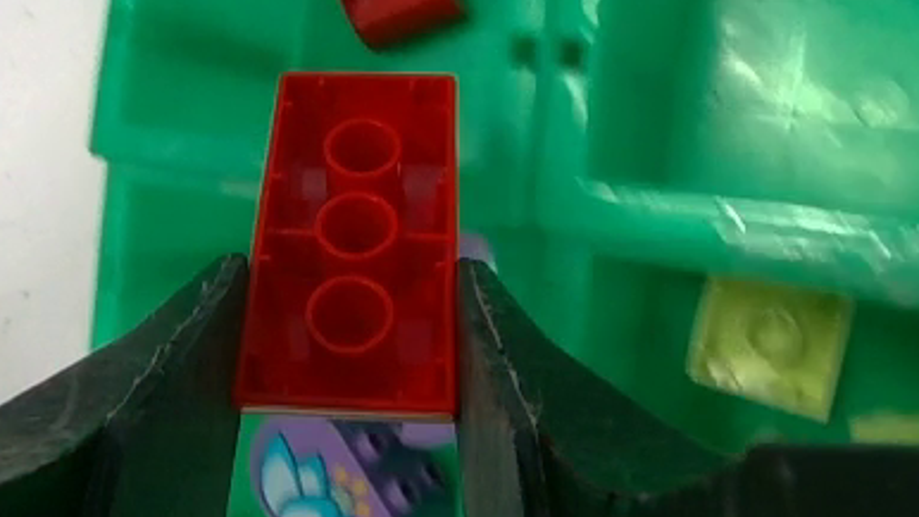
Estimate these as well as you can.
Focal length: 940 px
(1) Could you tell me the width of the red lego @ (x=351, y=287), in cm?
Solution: 3.1 cm
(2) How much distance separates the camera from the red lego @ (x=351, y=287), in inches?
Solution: 5.4 in
